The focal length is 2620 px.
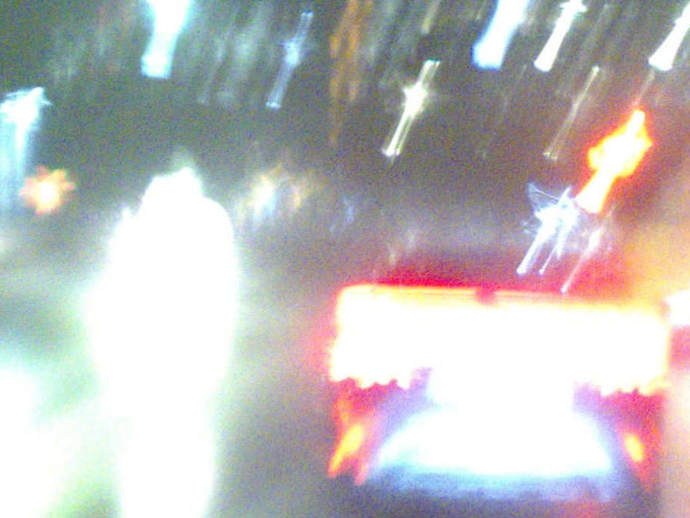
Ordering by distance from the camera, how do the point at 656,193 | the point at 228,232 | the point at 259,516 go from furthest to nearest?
the point at 228,232 → the point at 656,193 → the point at 259,516

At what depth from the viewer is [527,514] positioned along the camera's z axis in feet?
40.8

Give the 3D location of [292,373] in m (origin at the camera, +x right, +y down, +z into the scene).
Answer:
(-0.25, 0.55, 12.48)

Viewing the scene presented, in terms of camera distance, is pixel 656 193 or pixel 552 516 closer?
pixel 552 516

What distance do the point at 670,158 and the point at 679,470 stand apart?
80.6ft

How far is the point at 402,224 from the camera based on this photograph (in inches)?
501

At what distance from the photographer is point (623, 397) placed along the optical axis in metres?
12.4

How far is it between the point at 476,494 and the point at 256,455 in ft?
3.50

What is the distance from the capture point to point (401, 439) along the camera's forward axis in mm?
12530

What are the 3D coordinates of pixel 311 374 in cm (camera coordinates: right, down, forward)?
(-16, 55, 1250)

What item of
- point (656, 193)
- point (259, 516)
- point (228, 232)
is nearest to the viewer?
point (259, 516)

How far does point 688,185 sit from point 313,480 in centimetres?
2480

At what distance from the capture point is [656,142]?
121ft

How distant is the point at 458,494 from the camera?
12.5 m

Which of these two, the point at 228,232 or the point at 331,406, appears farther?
the point at 228,232

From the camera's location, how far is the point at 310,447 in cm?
1254

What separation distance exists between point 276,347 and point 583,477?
1.61m

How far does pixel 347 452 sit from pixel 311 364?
458 mm

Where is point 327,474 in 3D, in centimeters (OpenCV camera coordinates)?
(-8, 102, 1247)

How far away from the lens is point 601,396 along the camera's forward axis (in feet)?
40.9

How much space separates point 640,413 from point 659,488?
363mm

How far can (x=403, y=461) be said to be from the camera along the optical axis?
12.5 meters

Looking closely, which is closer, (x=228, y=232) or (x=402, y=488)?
(x=402, y=488)
